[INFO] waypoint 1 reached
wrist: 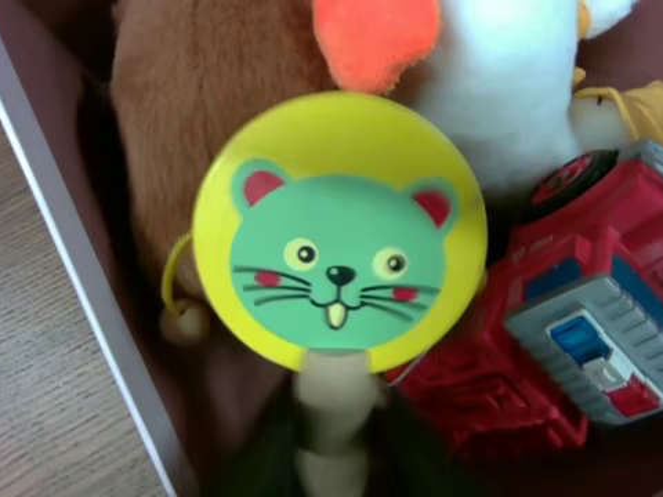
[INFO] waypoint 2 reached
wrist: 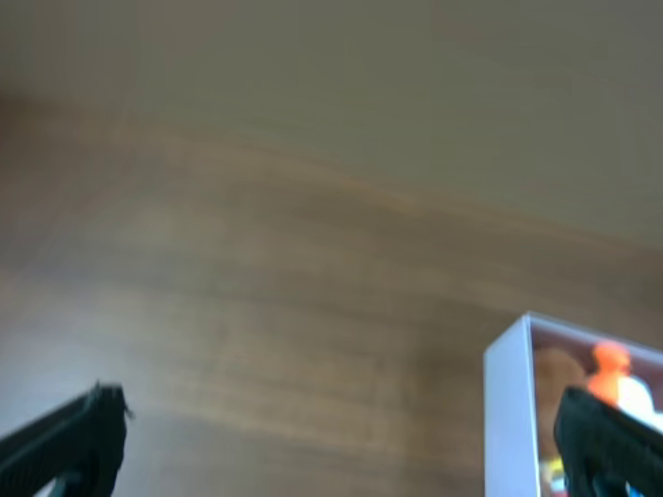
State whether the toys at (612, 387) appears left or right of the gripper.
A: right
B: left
A
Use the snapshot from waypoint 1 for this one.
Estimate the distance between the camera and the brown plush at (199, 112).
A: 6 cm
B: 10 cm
B
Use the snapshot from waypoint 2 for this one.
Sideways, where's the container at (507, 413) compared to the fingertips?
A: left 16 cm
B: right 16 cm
B
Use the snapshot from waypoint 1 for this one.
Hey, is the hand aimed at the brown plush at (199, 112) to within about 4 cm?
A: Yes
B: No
B
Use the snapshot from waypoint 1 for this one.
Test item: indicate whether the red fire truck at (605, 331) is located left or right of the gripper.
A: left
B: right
B
